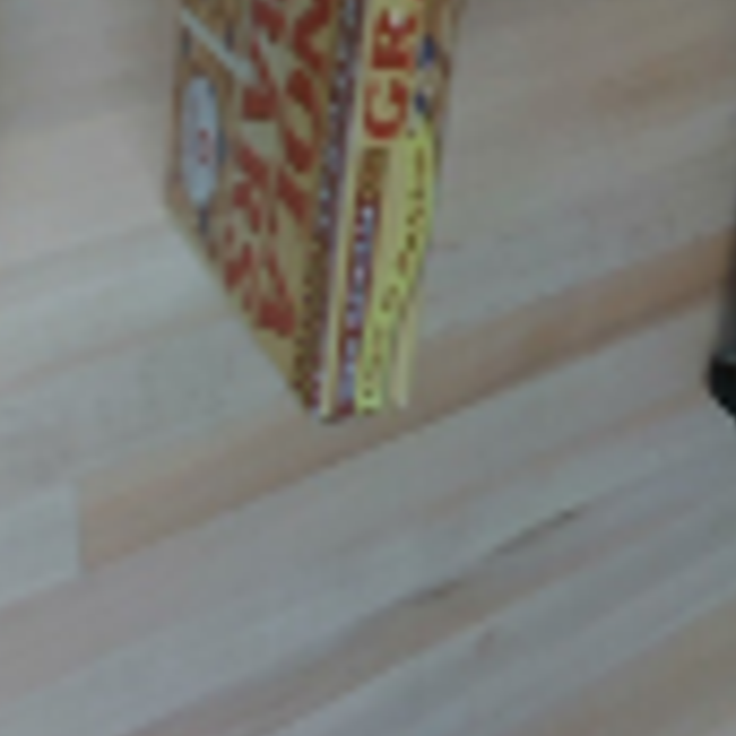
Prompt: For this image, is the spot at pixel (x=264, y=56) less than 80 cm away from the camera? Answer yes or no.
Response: Yes

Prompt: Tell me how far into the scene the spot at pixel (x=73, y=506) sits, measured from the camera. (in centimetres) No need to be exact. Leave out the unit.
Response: 44

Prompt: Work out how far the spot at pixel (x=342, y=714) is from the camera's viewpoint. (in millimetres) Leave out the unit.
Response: 561

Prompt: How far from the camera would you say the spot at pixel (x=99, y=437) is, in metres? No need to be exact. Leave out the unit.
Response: 0.43

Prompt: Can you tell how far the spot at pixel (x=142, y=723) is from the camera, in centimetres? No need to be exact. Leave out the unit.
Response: 49

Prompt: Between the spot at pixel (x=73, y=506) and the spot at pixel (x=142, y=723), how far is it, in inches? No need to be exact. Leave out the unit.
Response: 4

